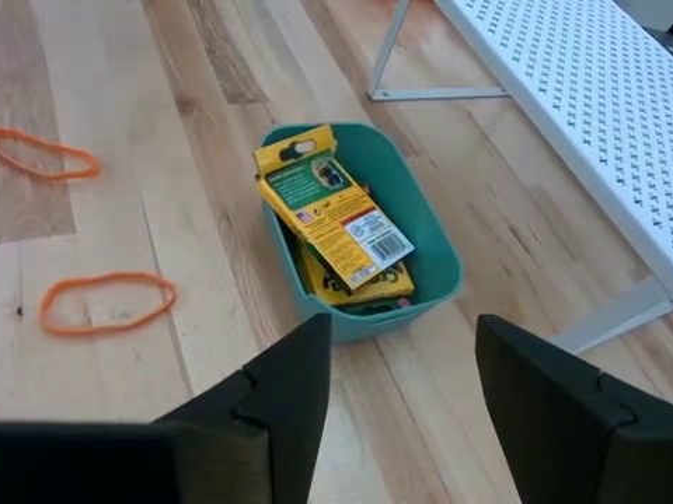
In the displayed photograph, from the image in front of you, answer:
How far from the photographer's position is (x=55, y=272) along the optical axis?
28.8cm

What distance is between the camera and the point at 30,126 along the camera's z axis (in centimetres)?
34.5

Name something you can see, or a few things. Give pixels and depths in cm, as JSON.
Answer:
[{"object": "teal bin", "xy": [407, 223], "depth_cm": 34.1}]

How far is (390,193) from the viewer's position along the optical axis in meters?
0.352

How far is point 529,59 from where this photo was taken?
1.030ft

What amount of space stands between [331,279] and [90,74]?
274mm

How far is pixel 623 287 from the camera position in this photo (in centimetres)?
41.1

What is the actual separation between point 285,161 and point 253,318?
108 mm

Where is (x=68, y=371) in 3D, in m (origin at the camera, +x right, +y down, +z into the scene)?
(-0.148, 0.066, 0.258)

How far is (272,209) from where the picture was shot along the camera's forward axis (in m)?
0.310

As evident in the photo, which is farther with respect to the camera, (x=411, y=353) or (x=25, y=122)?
(x=25, y=122)

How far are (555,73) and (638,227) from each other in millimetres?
135

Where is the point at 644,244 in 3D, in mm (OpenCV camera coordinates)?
(169, -4, 239)

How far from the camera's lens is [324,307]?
0.256 m

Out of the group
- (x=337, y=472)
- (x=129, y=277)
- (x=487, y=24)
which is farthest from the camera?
(x=487, y=24)

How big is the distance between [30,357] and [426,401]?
236 mm

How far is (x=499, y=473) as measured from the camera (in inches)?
11.18

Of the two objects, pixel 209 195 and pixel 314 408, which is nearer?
pixel 314 408
